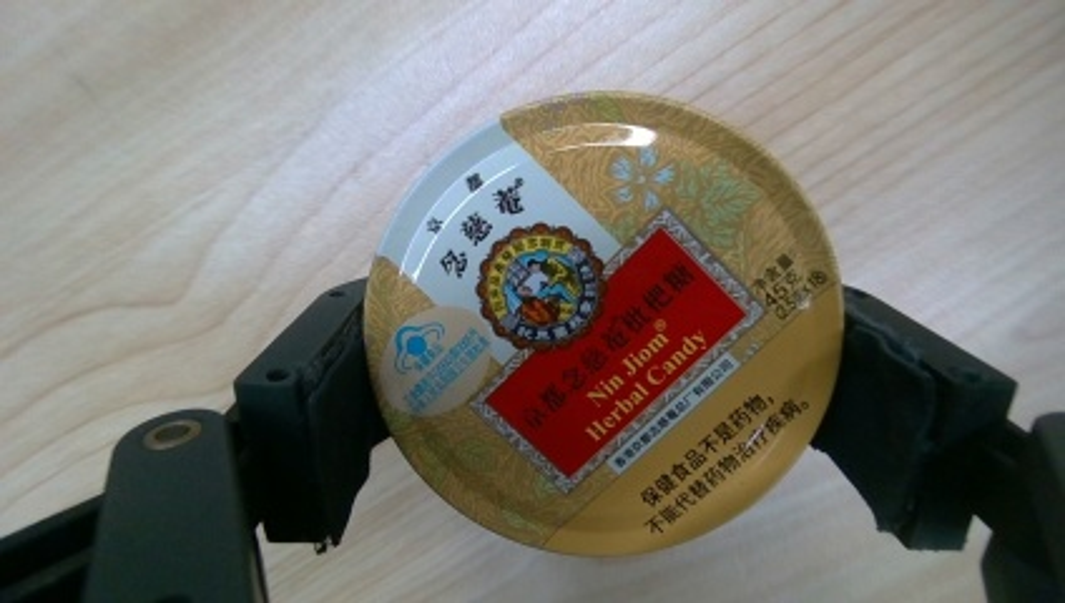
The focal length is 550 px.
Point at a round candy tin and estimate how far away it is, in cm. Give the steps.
Pixel: (604, 322)
Endpoints: (437, 490), (769, 158)
Size in the image = √((769 - 437)² + (490 - 158)²) = 470 px
True size ≈ 6.3 cm
Distance = focal length · true size / size in the image = 550 · 6.3 / 470 = 7.4 cm
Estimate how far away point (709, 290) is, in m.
0.07
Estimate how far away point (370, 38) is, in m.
0.12
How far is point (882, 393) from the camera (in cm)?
7.3
